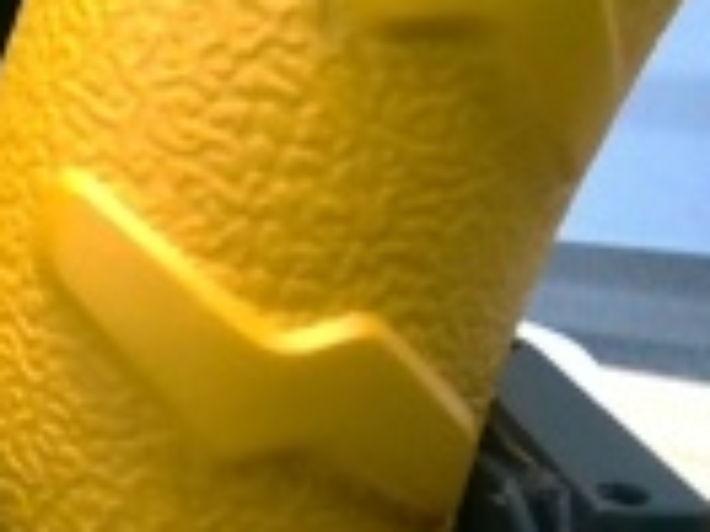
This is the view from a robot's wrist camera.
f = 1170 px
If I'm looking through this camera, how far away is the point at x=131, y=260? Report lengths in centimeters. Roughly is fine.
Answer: 7 centimeters or so.
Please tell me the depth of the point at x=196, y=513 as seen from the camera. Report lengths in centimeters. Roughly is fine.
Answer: Approximately 7 centimeters.
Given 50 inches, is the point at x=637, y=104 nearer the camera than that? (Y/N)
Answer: N.
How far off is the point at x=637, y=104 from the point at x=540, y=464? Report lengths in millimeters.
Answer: My estimate is 1777 millimeters.
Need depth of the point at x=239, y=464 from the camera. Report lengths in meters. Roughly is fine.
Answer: The camera is 0.07 meters from the point at x=239, y=464.
